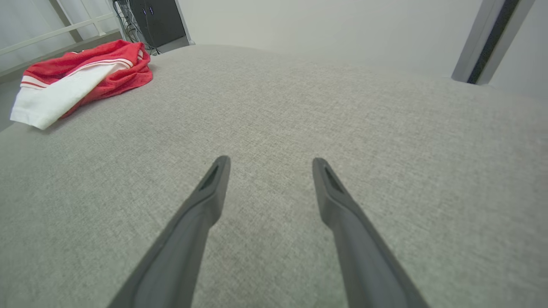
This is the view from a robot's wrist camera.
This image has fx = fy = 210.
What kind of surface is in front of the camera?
It is a wide, plain, light grey surface with a speckled texture.
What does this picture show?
A two-fingered gripper is held open over a mostly bare grey surface, with a crumpled red and white cloth item near the far left.
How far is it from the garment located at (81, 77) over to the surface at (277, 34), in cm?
about 54.0 centimeters
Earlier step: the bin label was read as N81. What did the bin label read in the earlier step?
N81
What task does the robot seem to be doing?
Probably handling or folding cloth
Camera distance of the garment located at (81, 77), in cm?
about 27.4 centimeters
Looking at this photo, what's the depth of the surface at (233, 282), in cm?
about 10.0 centimeters
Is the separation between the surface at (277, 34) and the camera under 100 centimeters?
yes
